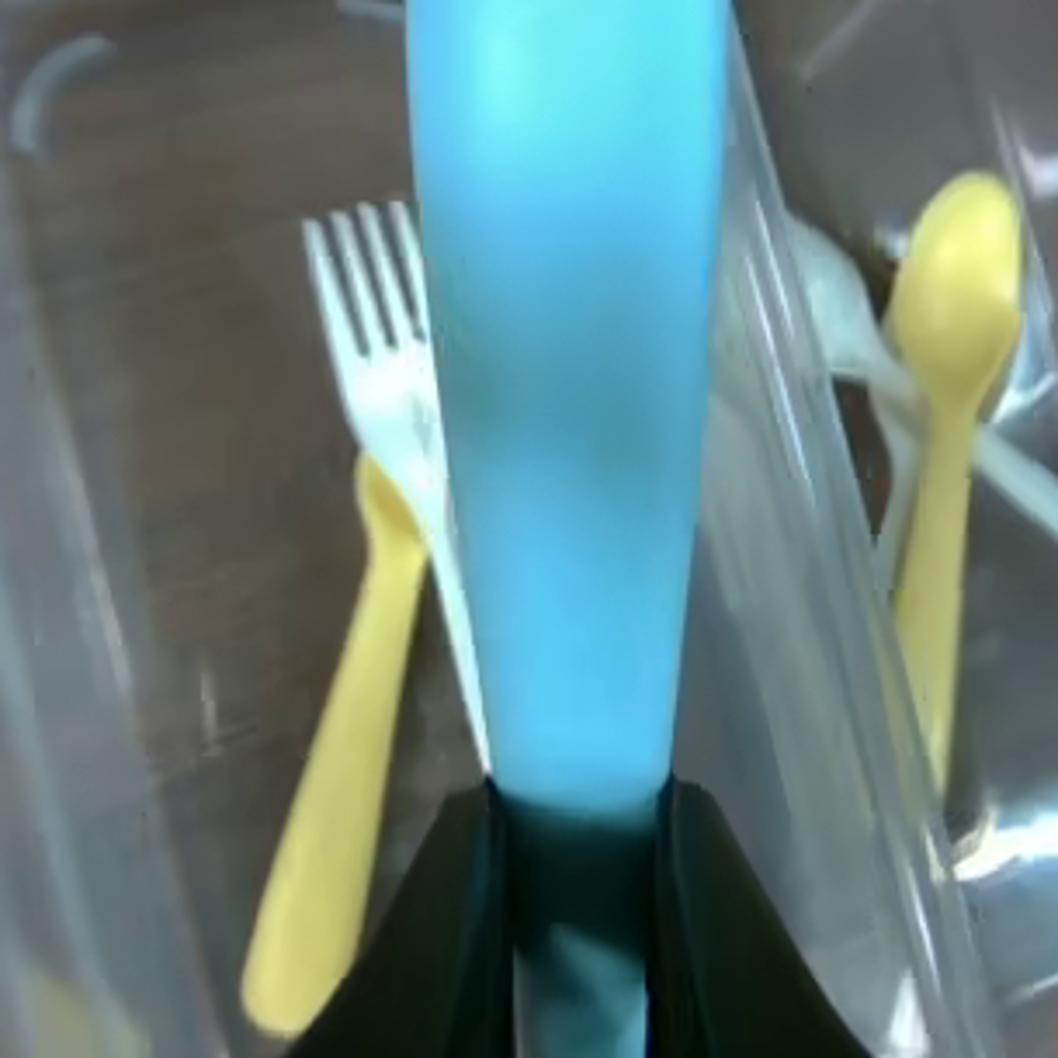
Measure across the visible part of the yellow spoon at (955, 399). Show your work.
Physical size: about 13.2 cm
Edges: (955, 182), (955, 702)
Size in pixels = 702 - 182 = 520 px
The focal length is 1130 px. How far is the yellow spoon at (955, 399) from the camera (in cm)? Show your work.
Depth = focal length * physical size / size in pixels = 1130 * 13.2 / 520 = 28.7 cm
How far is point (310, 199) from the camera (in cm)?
26.3
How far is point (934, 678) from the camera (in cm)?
28.7
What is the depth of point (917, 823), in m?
0.285
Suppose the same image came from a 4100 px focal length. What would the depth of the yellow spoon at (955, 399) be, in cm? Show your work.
Depth = focal length * physical size / size in pixels = 4100 * 13.2 / 520 = 104.1 cm
